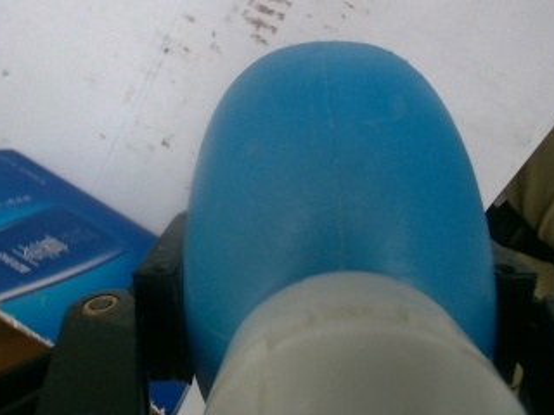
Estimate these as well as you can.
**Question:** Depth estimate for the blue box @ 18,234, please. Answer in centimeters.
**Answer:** 24.2

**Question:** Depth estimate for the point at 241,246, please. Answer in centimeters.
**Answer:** 7.2

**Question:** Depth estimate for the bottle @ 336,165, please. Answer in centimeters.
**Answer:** 7.3

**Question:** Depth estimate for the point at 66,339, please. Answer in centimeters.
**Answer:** 6.2

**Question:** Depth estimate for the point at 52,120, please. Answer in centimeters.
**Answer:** 33.3

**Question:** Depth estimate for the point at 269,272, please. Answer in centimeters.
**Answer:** 6.9

